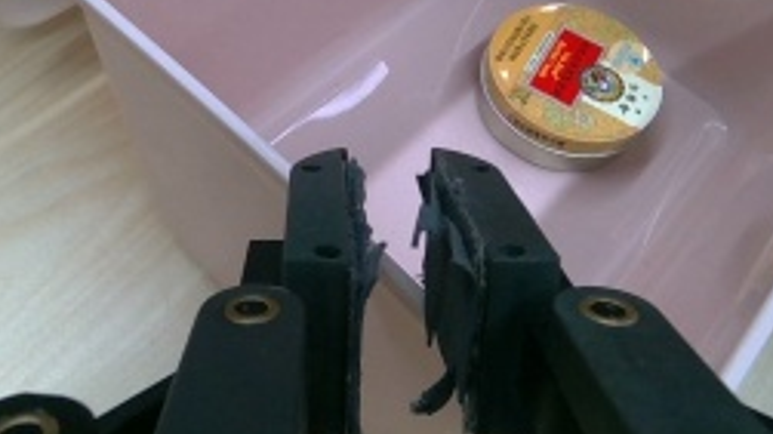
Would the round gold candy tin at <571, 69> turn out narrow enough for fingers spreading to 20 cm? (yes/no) Yes
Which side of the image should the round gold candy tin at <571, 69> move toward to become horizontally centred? left
